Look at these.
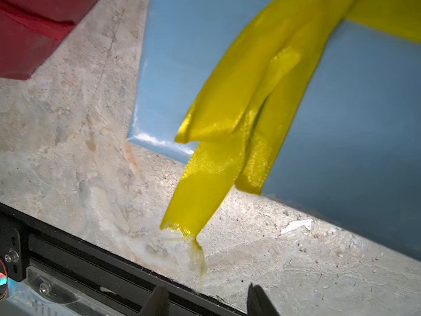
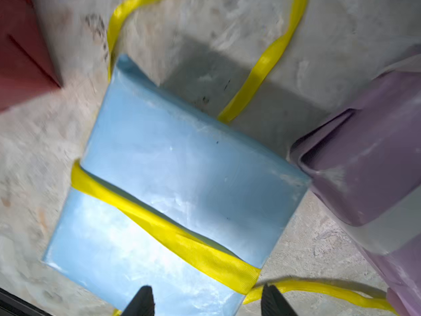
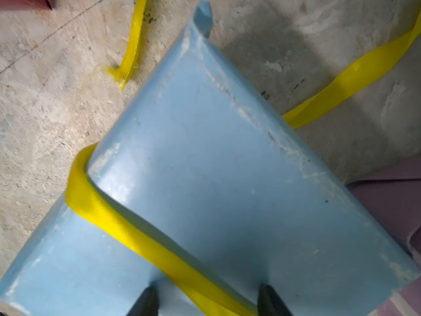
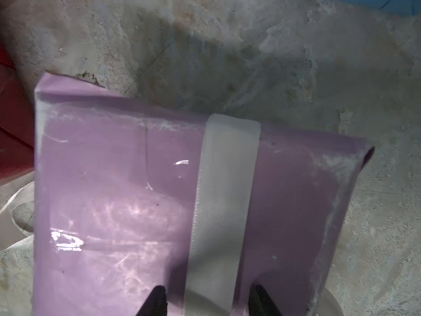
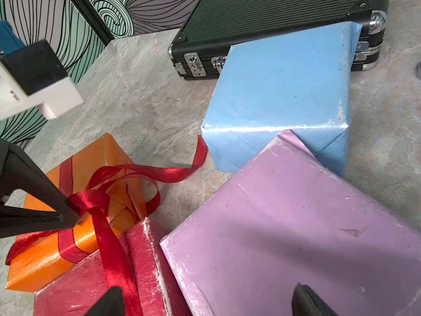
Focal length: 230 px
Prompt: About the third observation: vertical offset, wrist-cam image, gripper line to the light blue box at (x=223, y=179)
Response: 4.9 centimetres up in the tool frame.

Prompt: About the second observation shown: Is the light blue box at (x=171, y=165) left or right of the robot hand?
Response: Looks like left.

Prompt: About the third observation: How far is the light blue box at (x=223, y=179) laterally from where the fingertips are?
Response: 0.7 centimetres to the right to line up with the light blue box at (x=223, y=179).

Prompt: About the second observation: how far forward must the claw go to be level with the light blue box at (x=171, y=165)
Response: 5.9 centimetres from the fingertips.

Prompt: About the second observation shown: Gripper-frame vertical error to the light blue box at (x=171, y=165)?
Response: Jog 3.0 centimetres up.

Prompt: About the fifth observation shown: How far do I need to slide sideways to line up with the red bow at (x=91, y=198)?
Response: Roughly 10.6 centimetres to the left for the red bow at (x=91, y=198).

